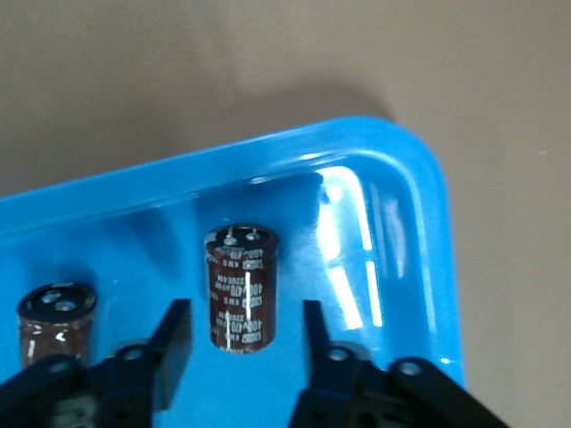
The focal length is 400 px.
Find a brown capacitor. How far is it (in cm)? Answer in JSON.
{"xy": [241, 286], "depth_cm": 14.4}
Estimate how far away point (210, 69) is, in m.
0.16
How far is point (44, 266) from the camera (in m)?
0.17
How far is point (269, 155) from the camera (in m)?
0.14
